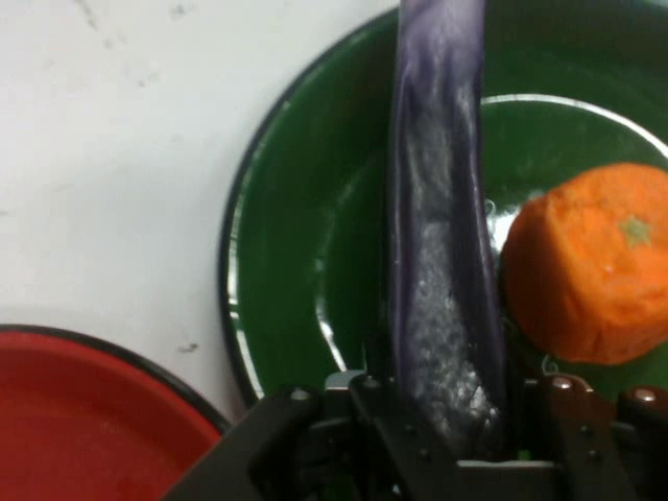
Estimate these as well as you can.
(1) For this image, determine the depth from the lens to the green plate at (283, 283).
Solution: 25.0 cm
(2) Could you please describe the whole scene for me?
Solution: A long purple object that looks like an eggplant is at the gripper, above a dark green dish that also holds an orange, rounded item. Part of a red dish with a dark rim is visible in the lower left corner. Everything sits on a white surface with a few dark marks.
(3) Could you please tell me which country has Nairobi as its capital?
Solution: Kenya
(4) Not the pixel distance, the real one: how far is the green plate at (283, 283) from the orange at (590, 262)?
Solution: 11.3 cm
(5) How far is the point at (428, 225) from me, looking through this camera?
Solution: 17.5 cm
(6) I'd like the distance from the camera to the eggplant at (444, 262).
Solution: 17.3 cm
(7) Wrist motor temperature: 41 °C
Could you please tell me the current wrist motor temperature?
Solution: The wrist motor temperature is 41 °C.
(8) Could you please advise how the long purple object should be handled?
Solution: Please hold it with a gentle, steady grip so that its smooth surface doesn't slip or get squashed.
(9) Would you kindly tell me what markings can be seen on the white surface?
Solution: The white surface has a few small dark smudges and scuffs.
